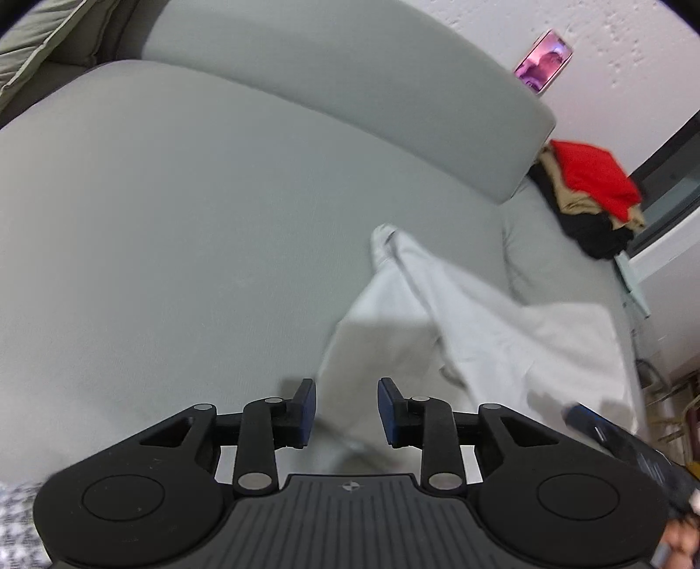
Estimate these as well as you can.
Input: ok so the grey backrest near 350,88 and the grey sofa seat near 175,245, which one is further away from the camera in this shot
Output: grey backrest
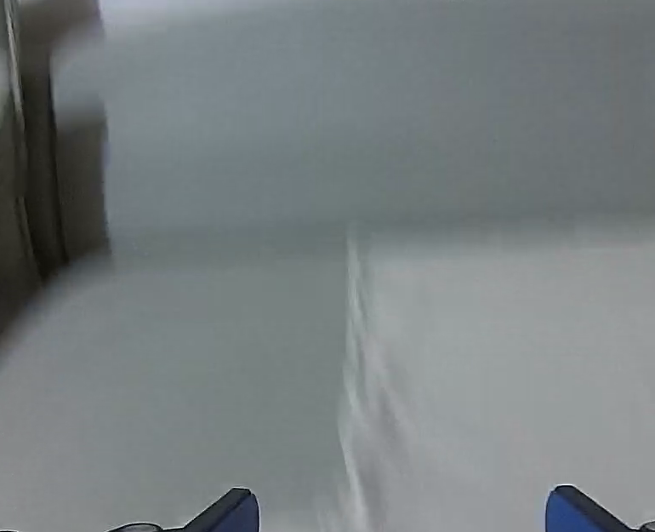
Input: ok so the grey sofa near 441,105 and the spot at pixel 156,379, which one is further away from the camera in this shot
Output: grey sofa near 441,105
